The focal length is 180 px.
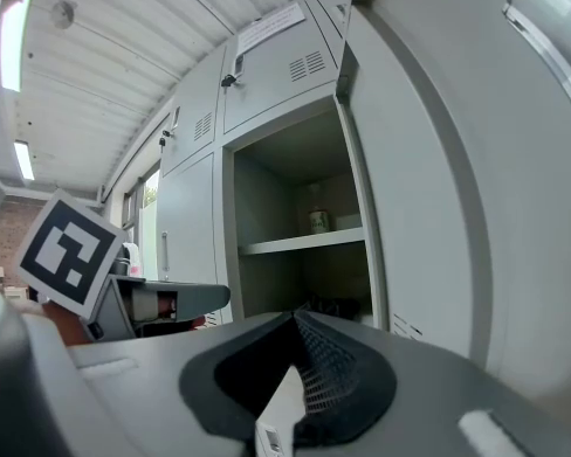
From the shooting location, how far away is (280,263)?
501 mm

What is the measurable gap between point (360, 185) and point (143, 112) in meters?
2.734

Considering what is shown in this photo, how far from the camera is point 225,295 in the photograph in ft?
0.538

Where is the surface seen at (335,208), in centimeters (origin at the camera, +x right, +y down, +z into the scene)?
(17.4, -7.0, 60.0)

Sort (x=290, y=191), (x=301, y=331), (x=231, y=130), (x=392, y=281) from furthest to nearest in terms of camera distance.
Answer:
1. (x=290, y=191)
2. (x=231, y=130)
3. (x=392, y=281)
4. (x=301, y=331)

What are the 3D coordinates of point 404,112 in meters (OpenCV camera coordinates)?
(0.079, -0.078, 0.091)

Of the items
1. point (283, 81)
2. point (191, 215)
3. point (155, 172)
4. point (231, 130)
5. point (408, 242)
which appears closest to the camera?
point (408, 242)

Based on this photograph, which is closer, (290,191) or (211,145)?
(211,145)

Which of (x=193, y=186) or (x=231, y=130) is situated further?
(x=193, y=186)

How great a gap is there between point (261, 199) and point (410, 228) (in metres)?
0.395

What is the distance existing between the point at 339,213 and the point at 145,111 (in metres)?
2.586

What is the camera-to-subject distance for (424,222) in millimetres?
101

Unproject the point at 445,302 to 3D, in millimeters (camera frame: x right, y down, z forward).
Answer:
(95, 45, 78)

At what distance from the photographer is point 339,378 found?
61 mm

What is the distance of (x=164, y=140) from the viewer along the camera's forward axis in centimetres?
44.9

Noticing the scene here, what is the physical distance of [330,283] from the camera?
1.947 ft

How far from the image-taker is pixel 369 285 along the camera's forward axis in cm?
53.1

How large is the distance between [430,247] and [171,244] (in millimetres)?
501

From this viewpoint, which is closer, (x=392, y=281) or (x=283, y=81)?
(x=392, y=281)

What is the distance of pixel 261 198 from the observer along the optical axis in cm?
47.6

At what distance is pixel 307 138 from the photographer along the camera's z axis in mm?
350

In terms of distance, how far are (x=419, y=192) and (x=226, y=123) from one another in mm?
384

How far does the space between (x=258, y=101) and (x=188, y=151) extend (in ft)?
0.748
